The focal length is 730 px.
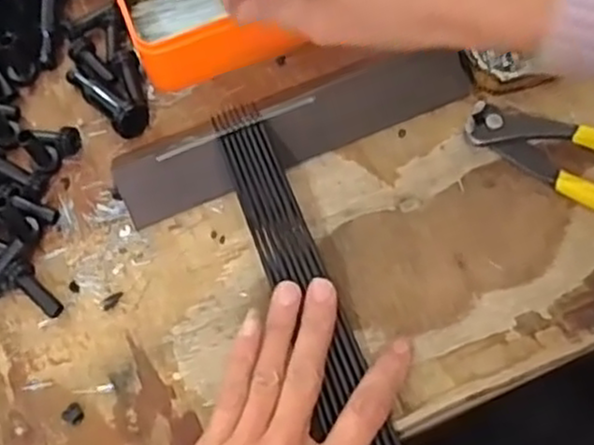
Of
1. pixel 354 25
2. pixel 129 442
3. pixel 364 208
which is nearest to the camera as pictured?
pixel 354 25

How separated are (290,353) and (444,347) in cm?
8.5

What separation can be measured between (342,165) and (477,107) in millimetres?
87

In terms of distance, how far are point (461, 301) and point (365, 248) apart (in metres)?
0.060

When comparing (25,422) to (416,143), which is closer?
(25,422)

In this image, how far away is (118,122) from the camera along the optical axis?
44.4cm

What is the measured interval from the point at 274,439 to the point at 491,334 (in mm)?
131

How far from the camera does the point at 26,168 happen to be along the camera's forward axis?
0.454 meters

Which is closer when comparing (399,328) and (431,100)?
(399,328)

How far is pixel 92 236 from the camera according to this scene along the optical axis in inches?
16.96

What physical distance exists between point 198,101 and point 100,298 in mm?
141

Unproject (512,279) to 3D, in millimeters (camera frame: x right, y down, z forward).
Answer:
(116, 30, 407)

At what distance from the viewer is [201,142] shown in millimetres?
422

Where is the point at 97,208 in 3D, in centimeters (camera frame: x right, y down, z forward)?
(-12.1, -0.9, 43.8)

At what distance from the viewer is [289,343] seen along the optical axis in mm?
374

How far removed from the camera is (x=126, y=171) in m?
0.419

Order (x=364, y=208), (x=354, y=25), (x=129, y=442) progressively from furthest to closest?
(x=364, y=208), (x=129, y=442), (x=354, y=25)

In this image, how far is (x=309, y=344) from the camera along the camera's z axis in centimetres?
37.2

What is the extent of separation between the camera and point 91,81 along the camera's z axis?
462mm

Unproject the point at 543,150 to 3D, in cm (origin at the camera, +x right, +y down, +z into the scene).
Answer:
(14.4, -4.3, 43.5)

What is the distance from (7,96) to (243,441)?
27.6 cm

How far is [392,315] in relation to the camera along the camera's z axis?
40.4 cm

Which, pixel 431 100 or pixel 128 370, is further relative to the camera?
pixel 431 100
